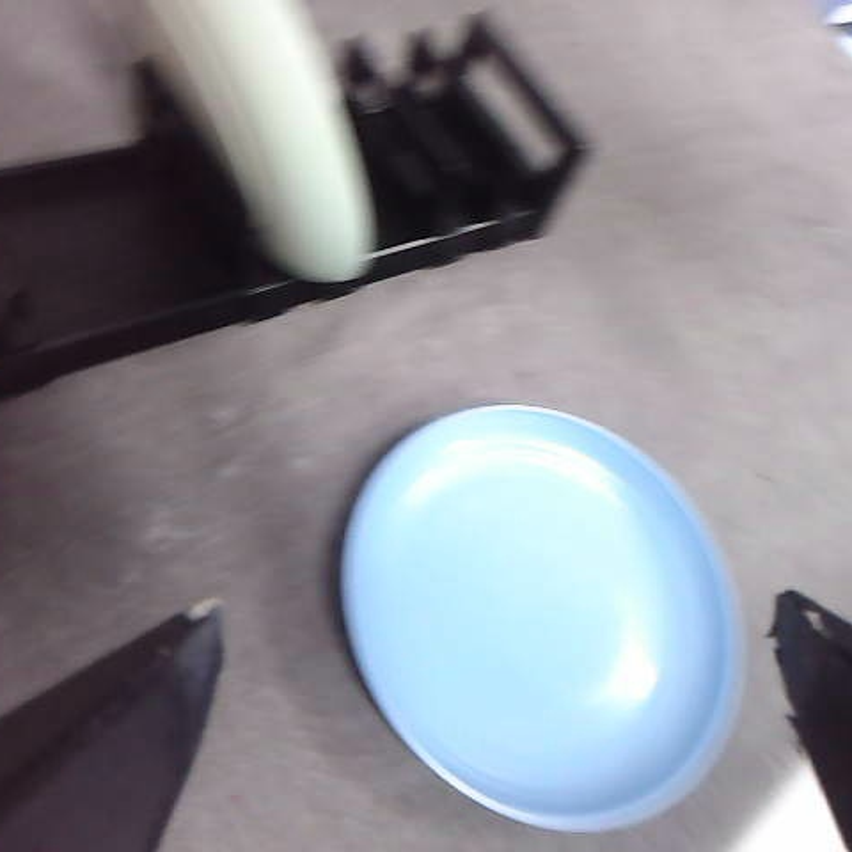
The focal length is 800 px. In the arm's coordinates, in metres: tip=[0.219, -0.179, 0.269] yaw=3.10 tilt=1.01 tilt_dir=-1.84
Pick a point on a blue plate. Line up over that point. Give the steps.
Blue plate: pixel (540, 613)
Going straight down, the gripper lands at: (294, 849)
Offset right in the picture ≈ 0.104 m
Offset up in the picture ≈ 0.105 m
Picture right, in the arm's axes = (cos(yaw), sin(yaw)) = (cos(3.10), sin(3.10)) = (-0.999, 0.042)
Picture up, in the arm's axes = (-sin(yaw), cos(yaw)) = (-0.042, -0.999)
Move = offset right × picture right + offset up × picture up = 0.104 × (-0.999, 0.042) + 0.105 × (-0.042, -0.999) = (-0.108, -0.101) m
Goal = tip + move = (0.219, -0.179) + (-0.108, -0.101) = (0.111, -0.280) m
Distance to move = √((-0.108)² + (-0.101)²) = 0.148 m
Already lined up (within 0.02 m)? 0.148 ≥ 0.02, so no
